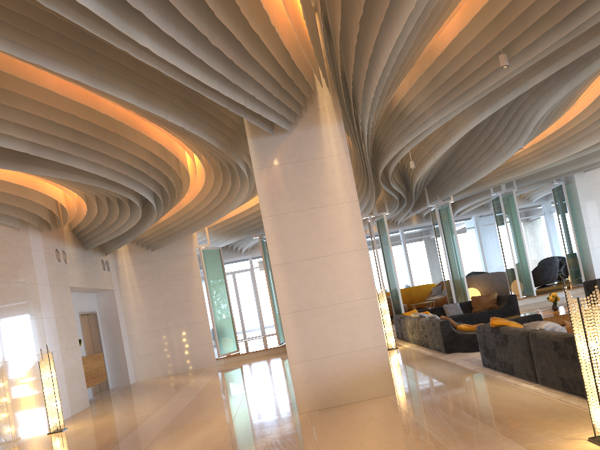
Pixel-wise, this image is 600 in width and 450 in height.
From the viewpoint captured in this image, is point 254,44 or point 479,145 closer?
point 254,44

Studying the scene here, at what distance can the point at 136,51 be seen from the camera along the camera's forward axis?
4980 millimetres

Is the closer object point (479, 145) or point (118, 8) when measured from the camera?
point (118, 8)

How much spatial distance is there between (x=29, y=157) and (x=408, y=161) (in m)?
7.74

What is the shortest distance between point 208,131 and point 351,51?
2105mm

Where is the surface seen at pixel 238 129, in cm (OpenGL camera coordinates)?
(-83, 130, -845)

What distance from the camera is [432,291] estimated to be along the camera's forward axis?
21257 mm

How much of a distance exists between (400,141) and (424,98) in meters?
1.51

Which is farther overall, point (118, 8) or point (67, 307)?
point (67, 307)

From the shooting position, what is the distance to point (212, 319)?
17338 millimetres

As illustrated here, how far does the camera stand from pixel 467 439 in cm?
489

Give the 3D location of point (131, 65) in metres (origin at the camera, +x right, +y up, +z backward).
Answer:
(-1.53, 1.45, -5.76)

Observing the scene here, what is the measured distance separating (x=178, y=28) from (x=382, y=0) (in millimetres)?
1680

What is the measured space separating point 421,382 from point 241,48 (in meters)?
4.78

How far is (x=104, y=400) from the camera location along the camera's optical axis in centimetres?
1372

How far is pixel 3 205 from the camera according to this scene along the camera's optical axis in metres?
10.2

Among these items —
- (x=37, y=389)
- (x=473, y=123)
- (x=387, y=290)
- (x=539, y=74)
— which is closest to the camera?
(x=539, y=74)

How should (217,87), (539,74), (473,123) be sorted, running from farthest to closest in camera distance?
(473,123) → (539,74) → (217,87)

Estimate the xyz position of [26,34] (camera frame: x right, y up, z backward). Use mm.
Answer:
(-1998, 1391, -4661)

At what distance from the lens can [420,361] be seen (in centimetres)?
1000

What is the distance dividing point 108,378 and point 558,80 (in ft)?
43.4

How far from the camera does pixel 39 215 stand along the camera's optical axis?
11.2 m

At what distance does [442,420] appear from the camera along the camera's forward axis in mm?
5683
